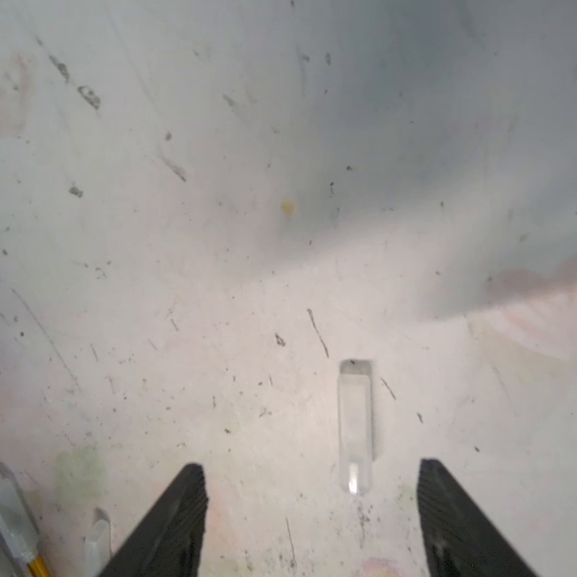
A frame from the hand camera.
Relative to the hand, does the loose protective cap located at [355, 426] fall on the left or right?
right
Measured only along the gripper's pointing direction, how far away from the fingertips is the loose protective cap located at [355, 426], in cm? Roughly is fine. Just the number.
4
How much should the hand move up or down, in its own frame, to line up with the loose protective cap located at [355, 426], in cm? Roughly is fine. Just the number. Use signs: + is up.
-3
